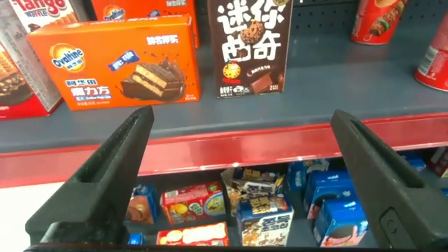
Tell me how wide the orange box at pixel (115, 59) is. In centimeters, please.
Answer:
About 10.1 centimeters.
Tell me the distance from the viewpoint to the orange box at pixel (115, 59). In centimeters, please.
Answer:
I'd say 26.7 centimeters.
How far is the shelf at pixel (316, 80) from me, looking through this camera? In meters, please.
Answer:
About 0.333 meters.
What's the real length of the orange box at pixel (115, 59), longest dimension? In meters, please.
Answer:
I'd guess 0.176 meters.
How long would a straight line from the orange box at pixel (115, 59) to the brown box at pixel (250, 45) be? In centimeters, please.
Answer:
15.8 centimeters
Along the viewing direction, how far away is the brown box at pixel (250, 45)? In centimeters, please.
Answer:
I'd say 26.6 centimeters.
